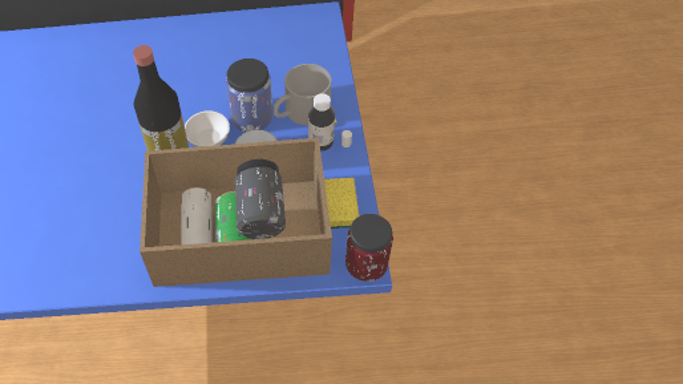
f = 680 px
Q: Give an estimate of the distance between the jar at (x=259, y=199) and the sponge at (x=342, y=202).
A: Approximately 0.19 meters.
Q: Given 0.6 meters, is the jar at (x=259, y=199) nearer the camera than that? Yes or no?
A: no
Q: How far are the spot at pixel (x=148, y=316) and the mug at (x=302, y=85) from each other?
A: roughly 1.02 meters
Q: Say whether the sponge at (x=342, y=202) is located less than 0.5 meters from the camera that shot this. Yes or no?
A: no
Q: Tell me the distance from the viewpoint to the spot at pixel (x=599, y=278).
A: 2.19 meters or so.
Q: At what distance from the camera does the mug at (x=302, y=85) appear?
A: The depth is 1.38 meters.
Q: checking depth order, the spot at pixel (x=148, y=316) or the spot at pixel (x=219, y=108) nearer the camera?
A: The spot at pixel (x=219, y=108) sits closer.
